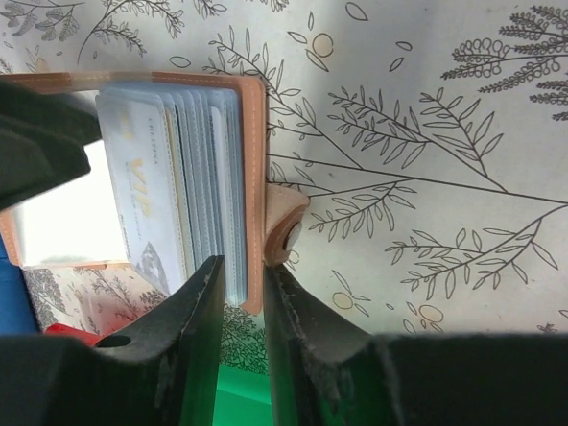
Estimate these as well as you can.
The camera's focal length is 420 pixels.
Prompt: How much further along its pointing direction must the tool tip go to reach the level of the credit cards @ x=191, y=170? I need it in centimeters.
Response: Roughly 3.9 centimeters ahead of the tips.

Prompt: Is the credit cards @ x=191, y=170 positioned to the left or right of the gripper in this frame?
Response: left

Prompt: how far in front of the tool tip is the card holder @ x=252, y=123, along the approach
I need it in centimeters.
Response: Estimated 4.4 centimeters.

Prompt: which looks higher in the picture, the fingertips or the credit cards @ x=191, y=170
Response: The credit cards @ x=191, y=170 is higher in the picture.

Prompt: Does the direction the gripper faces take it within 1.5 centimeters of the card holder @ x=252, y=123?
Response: no

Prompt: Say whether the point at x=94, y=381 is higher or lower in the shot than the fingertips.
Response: In the shot, the point at x=94, y=381 appears lower than the fingertips.

